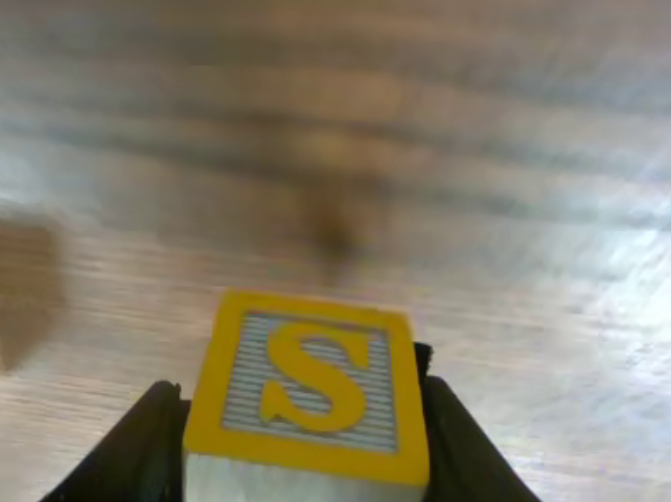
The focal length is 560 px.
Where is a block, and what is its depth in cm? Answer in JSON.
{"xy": [304, 435], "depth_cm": 7.1}
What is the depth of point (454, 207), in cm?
9.9
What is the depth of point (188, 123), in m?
0.098
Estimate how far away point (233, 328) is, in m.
0.086
